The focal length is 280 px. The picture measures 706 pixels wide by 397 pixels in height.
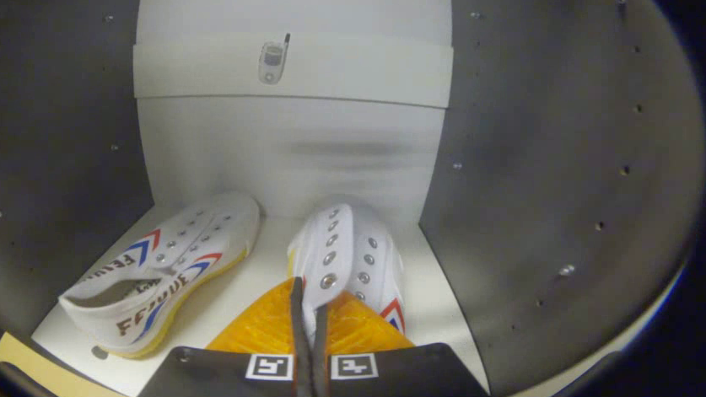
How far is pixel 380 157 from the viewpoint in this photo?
28.8 cm

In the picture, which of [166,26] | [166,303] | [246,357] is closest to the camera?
[246,357]

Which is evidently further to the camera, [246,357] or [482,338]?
[482,338]

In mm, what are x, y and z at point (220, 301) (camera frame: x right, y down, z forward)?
(-103, 100, 192)

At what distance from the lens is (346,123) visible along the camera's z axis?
26.5 cm

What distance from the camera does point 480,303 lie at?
0.18 meters

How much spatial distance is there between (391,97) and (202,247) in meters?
0.23

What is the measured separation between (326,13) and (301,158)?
0.17m

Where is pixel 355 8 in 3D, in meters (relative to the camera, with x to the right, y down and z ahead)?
(0.011, -0.206, 0.205)

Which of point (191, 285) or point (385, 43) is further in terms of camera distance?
point (385, 43)

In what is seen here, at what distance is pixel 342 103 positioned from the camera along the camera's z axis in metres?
0.25

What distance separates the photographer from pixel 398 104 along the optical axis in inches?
10.19

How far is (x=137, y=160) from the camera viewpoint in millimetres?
246

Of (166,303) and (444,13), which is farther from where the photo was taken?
(444,13)

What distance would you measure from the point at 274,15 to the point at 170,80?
0.438 ft

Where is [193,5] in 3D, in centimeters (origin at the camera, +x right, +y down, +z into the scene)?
(-15.4, -22.3, 17.7)

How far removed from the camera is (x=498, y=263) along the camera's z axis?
174 mm

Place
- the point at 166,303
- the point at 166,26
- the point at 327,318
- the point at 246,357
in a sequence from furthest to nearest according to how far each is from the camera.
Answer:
the point at 166,26
the point at 166,303
the point at 327,318
the point at 246,357

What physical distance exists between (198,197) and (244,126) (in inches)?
4.78

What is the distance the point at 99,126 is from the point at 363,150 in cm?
27.5

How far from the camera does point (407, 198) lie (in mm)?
318

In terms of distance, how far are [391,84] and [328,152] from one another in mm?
103

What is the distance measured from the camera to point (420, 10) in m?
0.21
